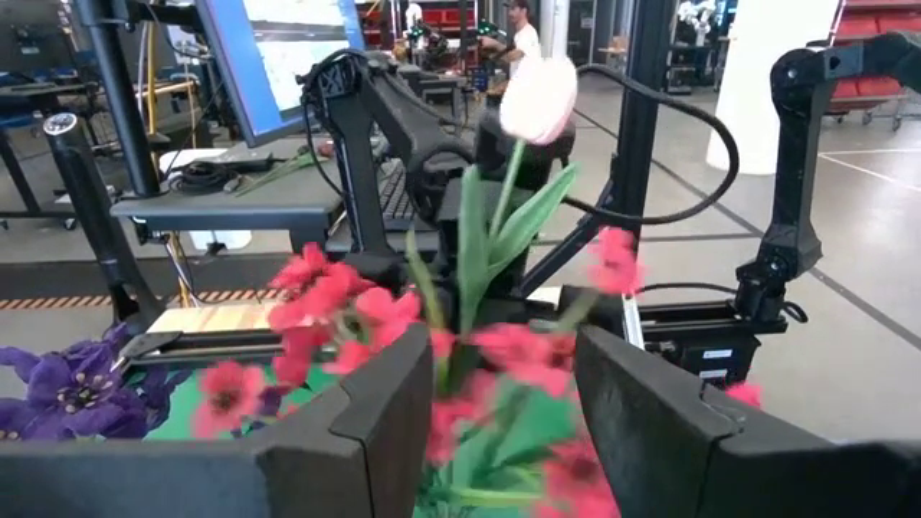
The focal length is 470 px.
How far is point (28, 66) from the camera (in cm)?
317.3
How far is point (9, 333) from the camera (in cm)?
228.0
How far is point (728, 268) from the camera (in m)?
2.72
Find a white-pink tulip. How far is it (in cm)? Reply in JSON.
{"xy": [538, 100], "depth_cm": 28.9}
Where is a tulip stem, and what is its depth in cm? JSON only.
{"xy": [520, 143], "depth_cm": 29.6}
